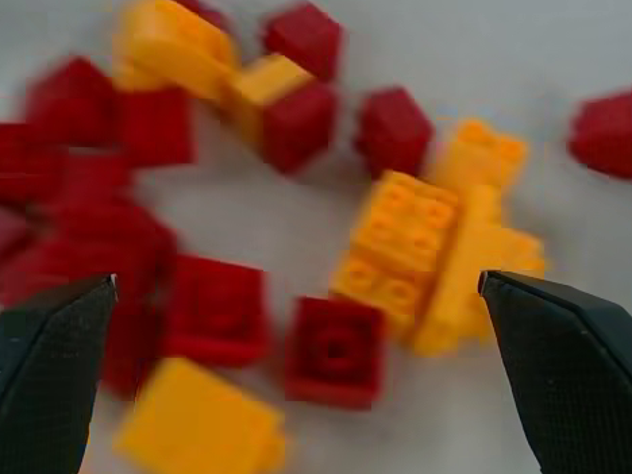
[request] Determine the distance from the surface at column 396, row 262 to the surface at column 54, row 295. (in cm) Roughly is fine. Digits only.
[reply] 12
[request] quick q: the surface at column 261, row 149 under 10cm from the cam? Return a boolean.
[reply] False
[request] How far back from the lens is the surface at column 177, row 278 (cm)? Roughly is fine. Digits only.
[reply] 17
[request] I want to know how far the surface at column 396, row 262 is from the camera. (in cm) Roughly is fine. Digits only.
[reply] 18
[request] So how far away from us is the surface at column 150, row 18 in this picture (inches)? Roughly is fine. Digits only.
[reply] 9
